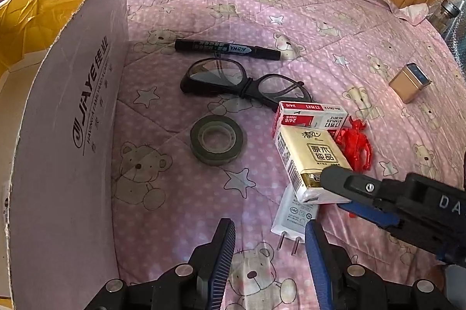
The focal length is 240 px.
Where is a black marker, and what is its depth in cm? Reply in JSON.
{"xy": [227, 50], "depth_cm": 26.5}
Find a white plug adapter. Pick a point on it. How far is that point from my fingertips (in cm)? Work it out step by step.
Where the fingertips would meet: pixel (268, 225), depth ≈ 13.1 cm
White plug adapter: pixel (294, 219), depth ≈ 17.9 cm
Ahead = object depth − fingertip depth = 17.9 − 13.1 = 4.8 cm
Right of the fingertips ≈ 2.0 cm
Down from the fingertips ≈ 0.8 cm
Distance = √(ahead² + right² + down²) = √(4.8² + 2.0² + 0.8²) = 5.3 cm
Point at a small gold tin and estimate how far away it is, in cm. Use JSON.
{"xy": [411, 82], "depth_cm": 31.4}
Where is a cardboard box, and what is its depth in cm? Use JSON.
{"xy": [64, 142], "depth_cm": 8.7}
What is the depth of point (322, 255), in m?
0.087
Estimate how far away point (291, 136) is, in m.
0.200
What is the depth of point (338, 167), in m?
0.156
